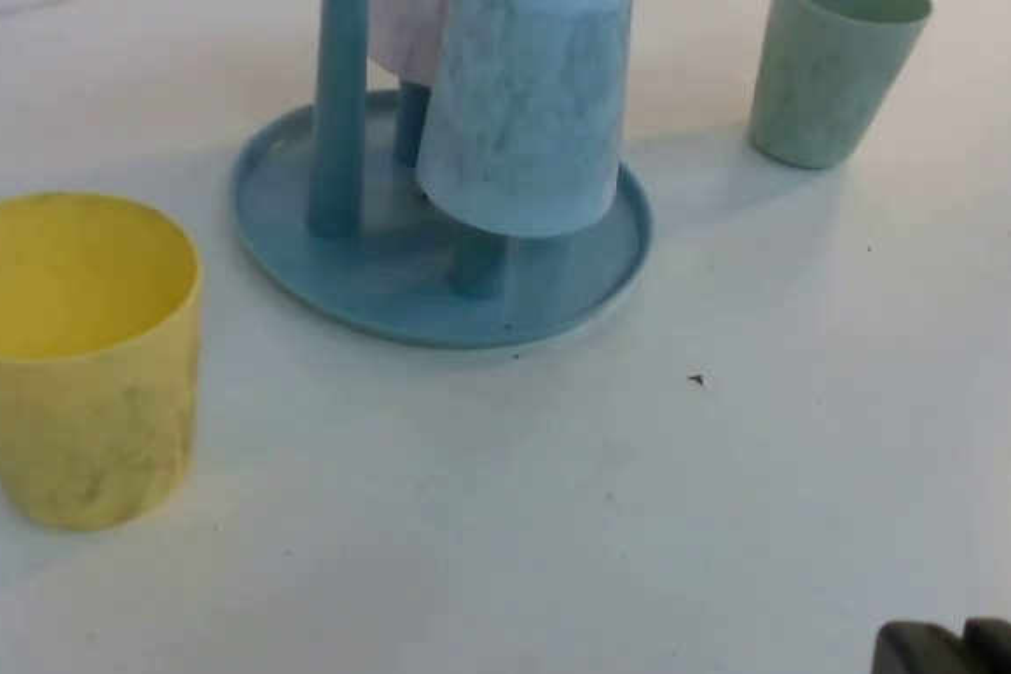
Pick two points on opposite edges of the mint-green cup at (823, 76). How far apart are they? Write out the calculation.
Physical size ≈ 6.5 cm
Edge pixels: (760, 64), (889, 89)
Size in pixels = √((889 − 760)² + (89 − 64)²) = 131 px
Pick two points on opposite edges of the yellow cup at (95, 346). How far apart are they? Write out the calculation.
Physical size ≈ 10.3 cm
Edge pixels: (95, 194), (95, 528)
Size in pixels = 528 − 194 = 334 px
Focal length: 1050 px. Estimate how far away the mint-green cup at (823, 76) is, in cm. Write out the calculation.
Depth = focal length × physical size / size in pixels = 1050 × 6.5 / 131 = 52.1 cm
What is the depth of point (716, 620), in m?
0.351
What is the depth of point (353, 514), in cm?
36.0
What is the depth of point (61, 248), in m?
0.329
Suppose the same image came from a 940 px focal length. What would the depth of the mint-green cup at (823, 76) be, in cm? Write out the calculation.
Depth = focal length × physical size / size in pixels = 940 × 6.5 / 131 = 46.6 cm
